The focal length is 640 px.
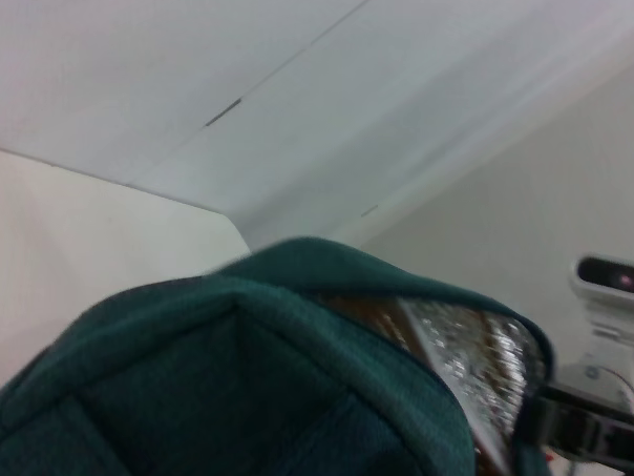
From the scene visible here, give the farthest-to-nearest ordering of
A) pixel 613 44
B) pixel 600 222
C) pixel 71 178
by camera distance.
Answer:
pixel 600 222 > pixel 613 44 > pixel 71 178

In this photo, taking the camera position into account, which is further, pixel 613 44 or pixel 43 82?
pixel 613 44

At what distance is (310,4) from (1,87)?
252mm

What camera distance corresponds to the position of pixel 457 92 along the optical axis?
974mm

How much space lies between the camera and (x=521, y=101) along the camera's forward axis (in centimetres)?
126.1

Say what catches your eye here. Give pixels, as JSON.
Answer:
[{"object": "bag", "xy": [238, 404]}]

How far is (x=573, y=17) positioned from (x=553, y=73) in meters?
0.246

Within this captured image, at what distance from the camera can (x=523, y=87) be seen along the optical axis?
1.170 meters

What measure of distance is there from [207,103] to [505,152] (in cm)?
118.8

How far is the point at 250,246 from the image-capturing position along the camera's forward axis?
1.065 meters

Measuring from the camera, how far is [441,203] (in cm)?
163.9

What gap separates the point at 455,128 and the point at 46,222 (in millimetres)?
844

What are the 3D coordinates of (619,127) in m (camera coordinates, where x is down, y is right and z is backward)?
(-0.269, 0.737, -1.589)

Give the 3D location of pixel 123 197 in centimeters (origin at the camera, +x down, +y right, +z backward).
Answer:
(-3.9, -18.6, -61.4)

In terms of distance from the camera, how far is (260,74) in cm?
58.8

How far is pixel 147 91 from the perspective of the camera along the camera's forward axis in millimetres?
512

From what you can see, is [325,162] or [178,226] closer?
[178,226]

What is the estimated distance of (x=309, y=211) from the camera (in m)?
1.090
